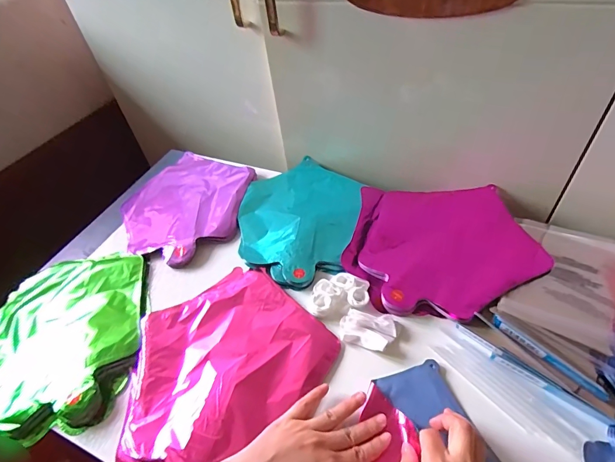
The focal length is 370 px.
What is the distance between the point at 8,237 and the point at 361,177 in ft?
2.750

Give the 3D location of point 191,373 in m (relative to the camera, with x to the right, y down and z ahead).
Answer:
(-0.134, 0.164, 0.429)

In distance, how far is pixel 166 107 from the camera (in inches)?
45.07

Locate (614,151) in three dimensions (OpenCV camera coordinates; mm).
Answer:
(469, -122, 566)

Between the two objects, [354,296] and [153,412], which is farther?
[354,296]

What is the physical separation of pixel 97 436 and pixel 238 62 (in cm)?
117.9

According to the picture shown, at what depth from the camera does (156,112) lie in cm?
111.3

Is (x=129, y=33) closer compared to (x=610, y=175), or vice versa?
(x=610, y=175)

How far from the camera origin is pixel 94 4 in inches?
33.62

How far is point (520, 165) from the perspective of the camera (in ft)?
2.142

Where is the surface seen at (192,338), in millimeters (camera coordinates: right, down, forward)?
(-143, 133, 460)

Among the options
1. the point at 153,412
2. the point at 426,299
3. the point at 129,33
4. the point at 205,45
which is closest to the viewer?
the point at 153,412

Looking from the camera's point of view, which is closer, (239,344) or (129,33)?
(239,344)

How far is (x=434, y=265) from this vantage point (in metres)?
0.502

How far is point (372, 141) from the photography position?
721 millimetres

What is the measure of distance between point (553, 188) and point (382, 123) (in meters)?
0.314

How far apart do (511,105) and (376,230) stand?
0.350 meters

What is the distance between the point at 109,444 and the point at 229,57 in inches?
46.46

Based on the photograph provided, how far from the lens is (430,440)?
0.333 metres

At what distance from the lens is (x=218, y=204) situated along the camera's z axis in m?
0.626

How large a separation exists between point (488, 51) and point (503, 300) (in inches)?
17.54

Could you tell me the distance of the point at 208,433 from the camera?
377mm

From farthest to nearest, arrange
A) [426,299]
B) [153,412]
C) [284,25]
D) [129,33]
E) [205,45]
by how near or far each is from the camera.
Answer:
[205,45], [129,33], [284,25], [426,299], [153,412]
